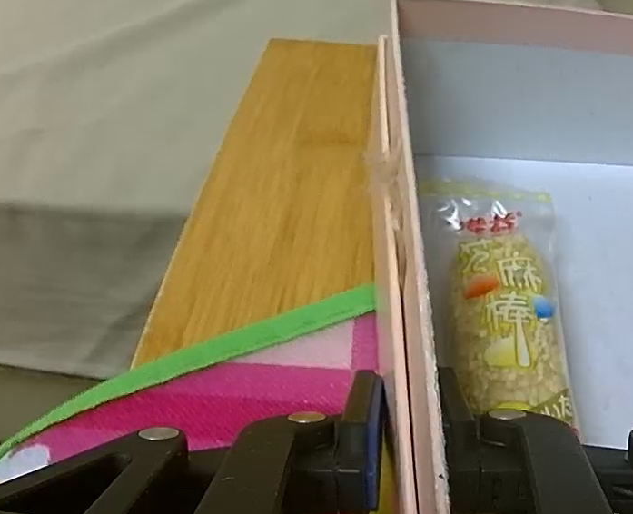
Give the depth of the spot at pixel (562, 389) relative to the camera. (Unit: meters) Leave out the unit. 0.157
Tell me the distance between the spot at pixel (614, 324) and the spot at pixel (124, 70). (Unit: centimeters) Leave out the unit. 38.4
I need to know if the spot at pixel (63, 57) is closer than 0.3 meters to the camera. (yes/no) No.
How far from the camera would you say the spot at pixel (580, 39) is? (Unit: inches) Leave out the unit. 8.2
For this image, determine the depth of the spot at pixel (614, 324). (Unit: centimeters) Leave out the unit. 19.6
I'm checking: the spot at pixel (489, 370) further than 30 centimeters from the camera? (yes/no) No.
